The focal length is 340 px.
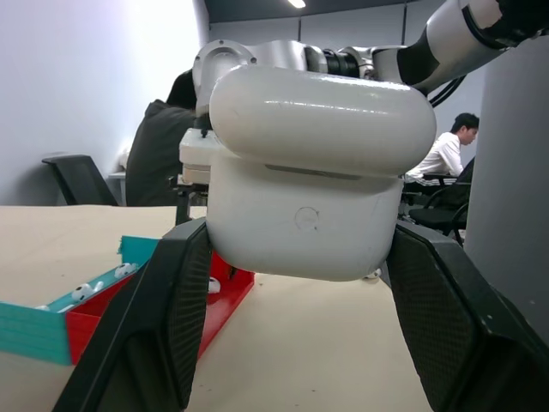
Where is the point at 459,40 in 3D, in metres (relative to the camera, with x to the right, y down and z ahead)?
(0.169, -0.151, 0.301)

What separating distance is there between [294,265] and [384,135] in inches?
1.54

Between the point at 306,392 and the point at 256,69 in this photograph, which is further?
the point at 306,392

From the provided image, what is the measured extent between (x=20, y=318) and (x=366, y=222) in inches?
9.89

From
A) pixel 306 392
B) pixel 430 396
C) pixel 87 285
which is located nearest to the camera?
pixel 430 396

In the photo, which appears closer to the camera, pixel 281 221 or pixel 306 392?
pixel 281 221

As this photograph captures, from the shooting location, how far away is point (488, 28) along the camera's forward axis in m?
0.279

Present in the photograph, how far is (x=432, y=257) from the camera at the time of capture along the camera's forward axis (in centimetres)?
7.2

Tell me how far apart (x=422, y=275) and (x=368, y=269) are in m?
0.015

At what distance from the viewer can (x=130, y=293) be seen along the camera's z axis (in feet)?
0.214

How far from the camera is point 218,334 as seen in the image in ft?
0.863

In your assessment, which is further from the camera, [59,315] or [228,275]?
[228,275]

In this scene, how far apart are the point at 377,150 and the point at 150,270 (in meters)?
0.055

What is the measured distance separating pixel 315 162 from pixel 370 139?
0.043ft

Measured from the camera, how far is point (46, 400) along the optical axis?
194 mm

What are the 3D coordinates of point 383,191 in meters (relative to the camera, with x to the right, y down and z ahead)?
(0.027, -0.004, 0.083)

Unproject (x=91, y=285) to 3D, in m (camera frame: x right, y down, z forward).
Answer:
(-0.169, 0.073, 0.311)

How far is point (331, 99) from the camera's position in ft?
0.238

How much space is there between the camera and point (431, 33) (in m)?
0.324

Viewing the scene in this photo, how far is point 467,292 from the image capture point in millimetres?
62

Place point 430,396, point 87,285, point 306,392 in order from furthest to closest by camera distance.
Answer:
point 87,285, point 306,392, point 430,396

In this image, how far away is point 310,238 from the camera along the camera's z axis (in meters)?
0.086

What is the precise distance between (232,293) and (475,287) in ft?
0.917
